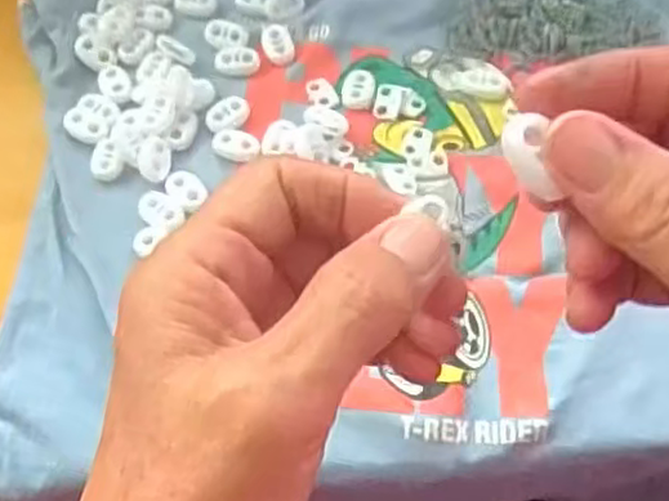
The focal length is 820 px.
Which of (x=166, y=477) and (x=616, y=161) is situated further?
(x=616, y=161)

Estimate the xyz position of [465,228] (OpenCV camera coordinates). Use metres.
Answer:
(0.057, -0.010, 0.362)

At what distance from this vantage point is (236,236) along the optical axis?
19.9 cm

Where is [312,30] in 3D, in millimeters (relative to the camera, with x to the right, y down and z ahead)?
(-11, -112, 418)

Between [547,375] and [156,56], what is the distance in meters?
0.240

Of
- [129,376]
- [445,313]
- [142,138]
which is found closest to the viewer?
[129,376]

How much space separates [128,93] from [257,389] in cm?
26.8

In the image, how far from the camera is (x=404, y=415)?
0.318 meters

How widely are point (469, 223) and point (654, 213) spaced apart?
0.586 ft

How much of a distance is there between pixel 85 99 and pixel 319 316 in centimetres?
26.1

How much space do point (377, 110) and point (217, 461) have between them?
26.3 cm

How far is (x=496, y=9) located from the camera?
16.64 inches

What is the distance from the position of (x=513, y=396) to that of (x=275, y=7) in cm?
23.2

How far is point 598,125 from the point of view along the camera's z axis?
0.193 m

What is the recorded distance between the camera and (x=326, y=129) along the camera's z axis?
1.268ft

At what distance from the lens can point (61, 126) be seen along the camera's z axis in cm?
38.1

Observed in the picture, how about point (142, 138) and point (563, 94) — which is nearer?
point (563, 94)

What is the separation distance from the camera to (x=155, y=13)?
16.50 inches

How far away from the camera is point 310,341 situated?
6.65 inches

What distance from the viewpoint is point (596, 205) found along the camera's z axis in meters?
0.195

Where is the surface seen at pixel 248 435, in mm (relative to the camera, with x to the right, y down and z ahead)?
(-17, 37, 161)

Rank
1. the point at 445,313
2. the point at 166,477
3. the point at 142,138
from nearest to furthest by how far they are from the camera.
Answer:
the point at 166,477
the point at 445,313
the point at 142,138

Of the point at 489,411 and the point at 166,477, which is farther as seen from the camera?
the point at 489,411
